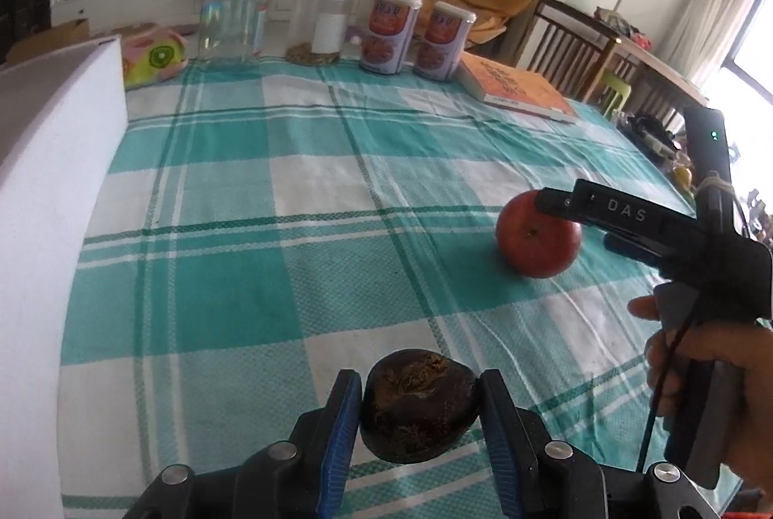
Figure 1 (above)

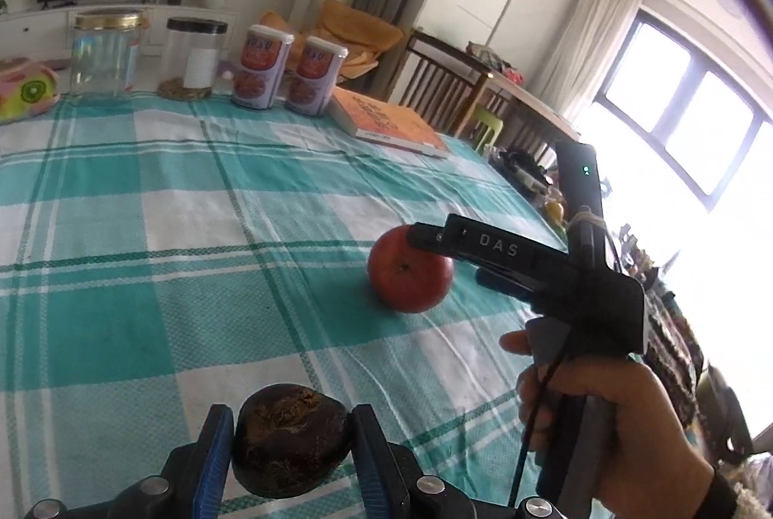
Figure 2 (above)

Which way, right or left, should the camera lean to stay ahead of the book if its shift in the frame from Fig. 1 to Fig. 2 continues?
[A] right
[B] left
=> [B] left
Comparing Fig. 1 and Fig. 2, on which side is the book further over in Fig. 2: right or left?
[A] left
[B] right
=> [A] left
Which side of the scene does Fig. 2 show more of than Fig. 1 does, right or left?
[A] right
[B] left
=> [A] right
